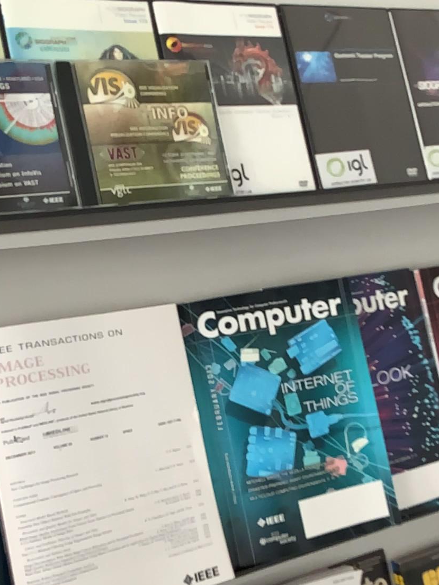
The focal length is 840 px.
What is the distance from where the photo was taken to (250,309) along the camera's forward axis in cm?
90

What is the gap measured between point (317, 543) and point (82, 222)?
0.44 meters

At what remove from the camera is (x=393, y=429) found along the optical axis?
95 centimetres

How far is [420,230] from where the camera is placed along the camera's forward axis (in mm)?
1048

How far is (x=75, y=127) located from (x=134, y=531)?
1.22ft

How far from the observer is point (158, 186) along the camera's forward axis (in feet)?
2.33

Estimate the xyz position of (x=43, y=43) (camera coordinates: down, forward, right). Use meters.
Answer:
(-0.20, 0.69, -0.14)

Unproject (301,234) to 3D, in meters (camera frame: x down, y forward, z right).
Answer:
(-0.07, 0.97, 0.09)

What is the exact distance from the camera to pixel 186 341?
2.84 ft

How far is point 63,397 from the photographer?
0.77m

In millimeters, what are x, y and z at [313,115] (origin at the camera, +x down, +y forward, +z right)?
(-170, 811, 90)

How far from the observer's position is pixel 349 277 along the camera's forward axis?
3.21 feet

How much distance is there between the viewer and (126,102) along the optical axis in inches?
28.0

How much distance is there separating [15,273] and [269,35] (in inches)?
13.1

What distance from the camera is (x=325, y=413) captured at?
35.3 inches
